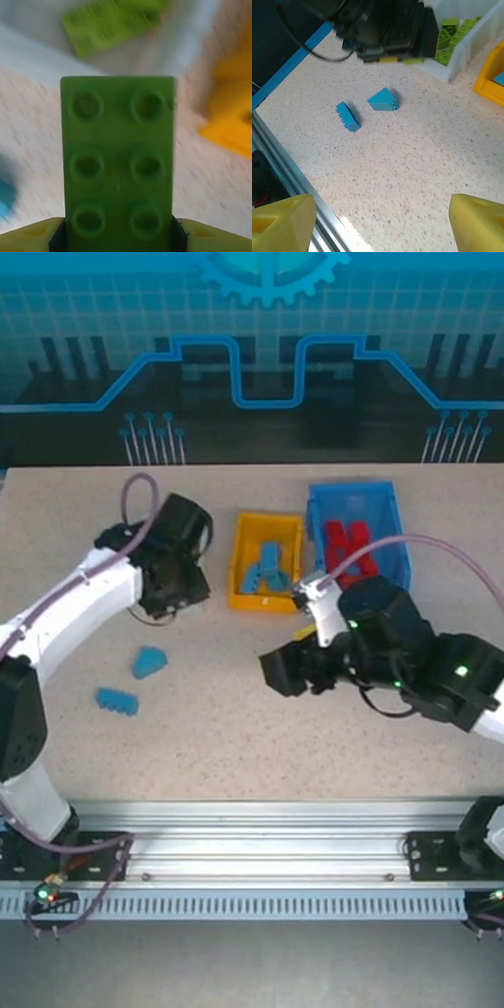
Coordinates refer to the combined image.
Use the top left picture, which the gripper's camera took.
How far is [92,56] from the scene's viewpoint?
0.21 metres

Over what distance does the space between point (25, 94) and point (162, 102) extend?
15.1 centimetres

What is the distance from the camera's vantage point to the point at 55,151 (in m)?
0.21

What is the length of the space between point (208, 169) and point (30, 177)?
145mm

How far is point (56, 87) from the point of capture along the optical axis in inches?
8.06

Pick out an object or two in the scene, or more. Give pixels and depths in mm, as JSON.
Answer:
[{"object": "white container", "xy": [15, 36], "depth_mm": 156}, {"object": "lime green two-by-four lego", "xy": [116, 172], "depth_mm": 81}]

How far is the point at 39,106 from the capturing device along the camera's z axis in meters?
0.20

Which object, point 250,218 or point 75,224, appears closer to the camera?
point 75,224

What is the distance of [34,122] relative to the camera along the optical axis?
205 millimetres

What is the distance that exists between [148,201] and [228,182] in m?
0.18

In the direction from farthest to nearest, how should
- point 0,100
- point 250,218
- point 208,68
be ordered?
point 250,218 → point 208,68 → point 0,100

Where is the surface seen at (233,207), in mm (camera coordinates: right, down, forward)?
(94, 72, 247)

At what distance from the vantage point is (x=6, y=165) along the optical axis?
203 mm

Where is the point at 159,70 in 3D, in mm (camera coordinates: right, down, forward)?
(18, -30, 156)

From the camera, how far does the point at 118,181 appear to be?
0.08 metres

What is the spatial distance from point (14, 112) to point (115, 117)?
0.15m

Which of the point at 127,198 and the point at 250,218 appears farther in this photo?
the point at 250,218

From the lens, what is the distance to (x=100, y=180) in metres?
0.08
